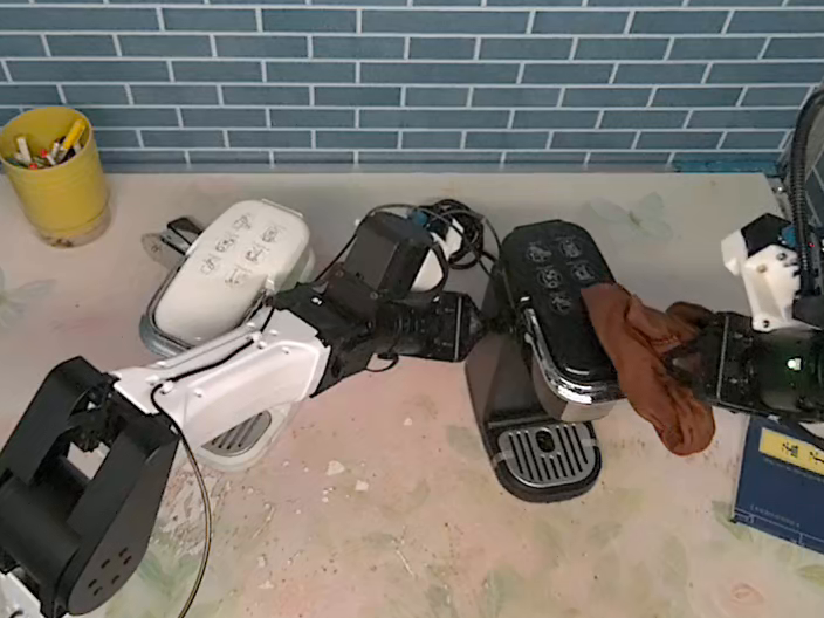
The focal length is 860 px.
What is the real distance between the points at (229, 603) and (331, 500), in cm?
14.6
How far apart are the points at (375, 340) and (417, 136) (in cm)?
56.7
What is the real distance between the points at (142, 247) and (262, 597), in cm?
48.1
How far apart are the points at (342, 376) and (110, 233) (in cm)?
57.4
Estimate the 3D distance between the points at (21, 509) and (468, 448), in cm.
55.9
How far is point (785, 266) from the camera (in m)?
0.637
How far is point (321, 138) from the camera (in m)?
1.232
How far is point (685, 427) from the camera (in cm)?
67.4
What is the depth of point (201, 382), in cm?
56.1
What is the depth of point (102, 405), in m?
0.534
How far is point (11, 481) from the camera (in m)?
0.518
